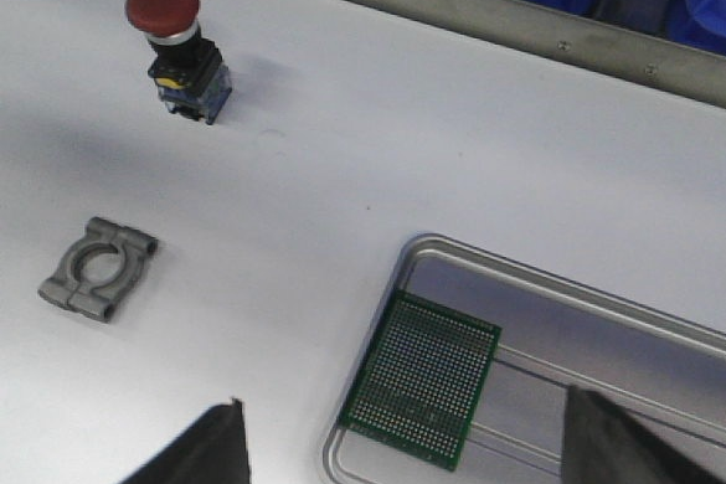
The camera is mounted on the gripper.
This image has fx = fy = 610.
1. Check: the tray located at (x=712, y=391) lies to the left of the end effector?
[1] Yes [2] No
2
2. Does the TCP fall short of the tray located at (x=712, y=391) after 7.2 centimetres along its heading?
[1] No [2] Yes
2
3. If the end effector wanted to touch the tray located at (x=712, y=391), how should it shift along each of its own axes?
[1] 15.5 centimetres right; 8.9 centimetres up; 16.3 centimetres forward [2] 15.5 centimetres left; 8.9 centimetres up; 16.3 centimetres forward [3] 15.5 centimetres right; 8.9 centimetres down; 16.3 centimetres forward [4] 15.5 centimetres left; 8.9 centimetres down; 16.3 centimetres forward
3
